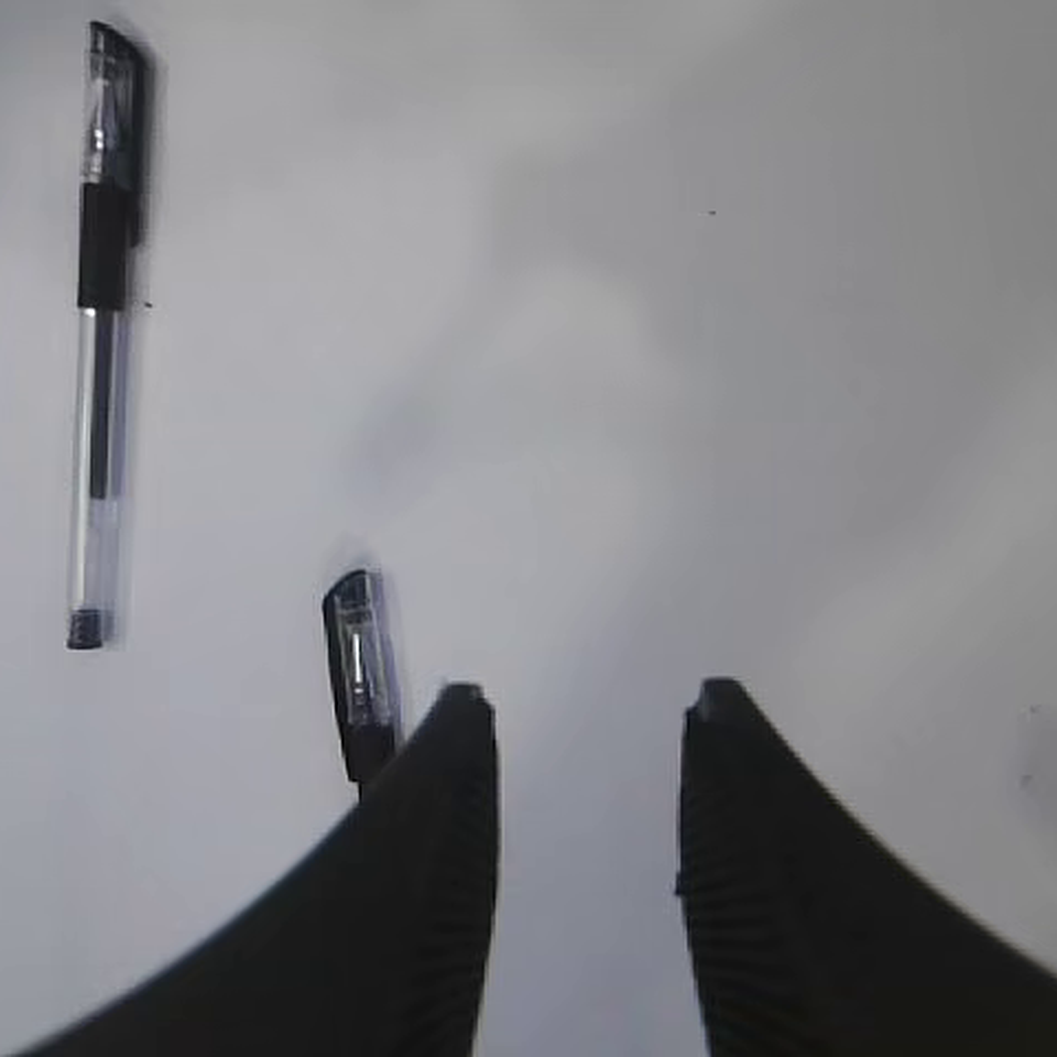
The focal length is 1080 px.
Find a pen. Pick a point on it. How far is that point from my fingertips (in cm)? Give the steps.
Where the fingertips would meet: at (586, 712), depth ≈ 12.1 cm
Pen: at (364, 703), depth ≈ 26.6 cm
Forward = object depth − fingertip depth = 26.6 − 12.1 = 14.5 cm
Right of the fingertips ≈ -5.6 cm
Down from the fingertips ≈ 2.8 cm
Straight-line distance = √(forward² + right² + down²) = √(14.5² + (-5.6)² + 2.8²) = 15.8 cm
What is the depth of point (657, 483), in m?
0.268
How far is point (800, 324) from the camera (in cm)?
26.5
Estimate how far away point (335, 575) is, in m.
0.273
